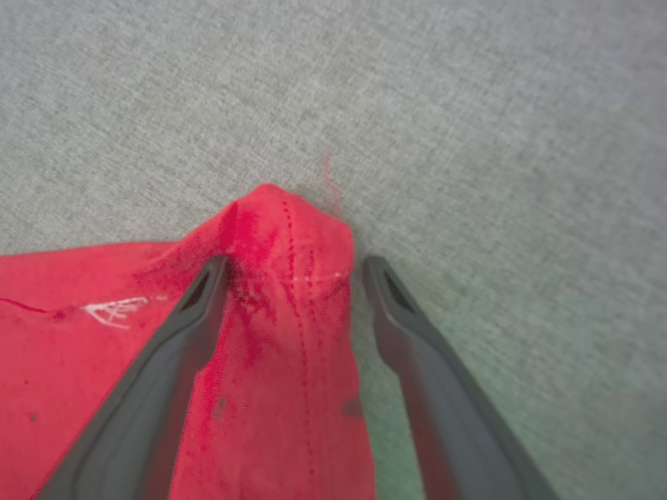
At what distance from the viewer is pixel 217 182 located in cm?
10.3

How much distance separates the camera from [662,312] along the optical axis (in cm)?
10.0

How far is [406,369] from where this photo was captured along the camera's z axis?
77mm

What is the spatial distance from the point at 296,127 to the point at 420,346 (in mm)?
71

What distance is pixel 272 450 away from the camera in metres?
0.099

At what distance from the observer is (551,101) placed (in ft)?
0.344

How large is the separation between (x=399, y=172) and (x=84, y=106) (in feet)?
0.352

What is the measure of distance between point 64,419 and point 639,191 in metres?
0.190

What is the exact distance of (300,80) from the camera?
105 mm

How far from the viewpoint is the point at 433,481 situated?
0.209 feet

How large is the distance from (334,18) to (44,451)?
173 millimetres

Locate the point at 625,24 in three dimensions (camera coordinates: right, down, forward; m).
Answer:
(0.088, -0.068, 0.107)

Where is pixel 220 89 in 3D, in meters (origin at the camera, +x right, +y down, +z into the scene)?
(-0.036, -0.052, 0.105)

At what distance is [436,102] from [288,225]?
5.7 cm

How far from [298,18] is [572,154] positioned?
0.092 m

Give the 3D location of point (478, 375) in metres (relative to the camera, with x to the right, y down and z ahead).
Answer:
(0.040, 0.035, 0.099)

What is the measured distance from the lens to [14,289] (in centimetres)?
10.3

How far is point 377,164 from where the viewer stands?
0.103 m
